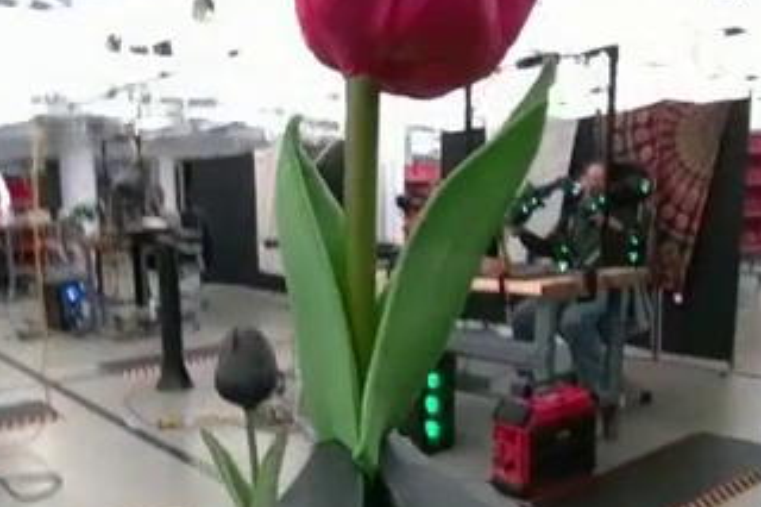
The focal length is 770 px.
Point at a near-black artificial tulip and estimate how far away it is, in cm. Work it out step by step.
Pixel: (246, 379)
Edge pixels: (247, 327), (247, 410)
Span in pixels = 410 - 327 = 83 px
Real span ≈ 4.6 cm
Distance = focal length · real span / span in pixels = 770 · 4.6 / 83 = 42.7 cm
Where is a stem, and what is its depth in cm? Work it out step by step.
Pixel: (362, 96)
Edge pixels: (356, 367), (363, 77)
Span in pixels = √((363 - 356)² + (367 - 77)²) = 290 px
Real span ≈ 3.5 cm
Distance = focal length · real span / span in pixels = 770 · 3.5 / 290 = 9.3 cm
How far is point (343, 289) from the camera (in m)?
0.10
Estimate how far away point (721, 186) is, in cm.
461.7
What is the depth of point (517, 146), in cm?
9.8
